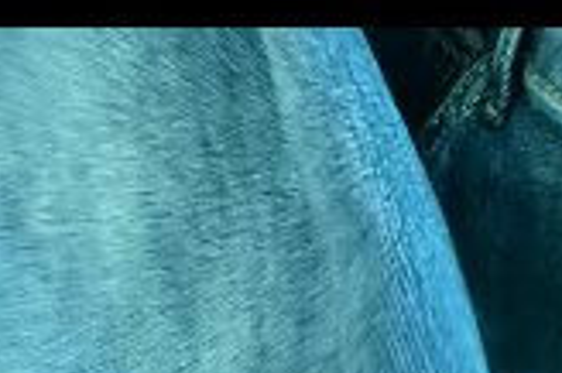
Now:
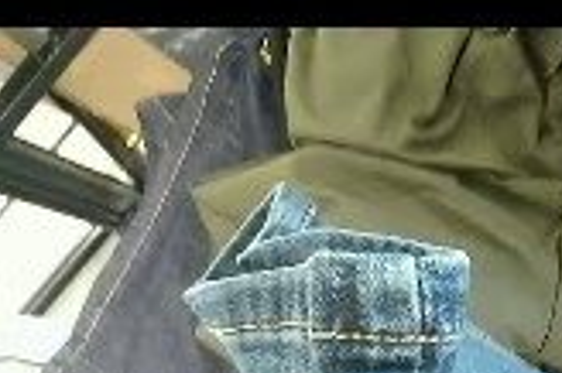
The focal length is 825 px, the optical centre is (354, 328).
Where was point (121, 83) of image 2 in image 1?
out of view
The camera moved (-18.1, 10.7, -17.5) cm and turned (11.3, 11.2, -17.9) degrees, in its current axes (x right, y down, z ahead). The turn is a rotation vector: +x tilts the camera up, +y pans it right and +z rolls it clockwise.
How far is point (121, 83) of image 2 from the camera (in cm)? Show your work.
Match in image 1: out of view, so can't triangulate
Depth by eye ≈ 62.5 cm
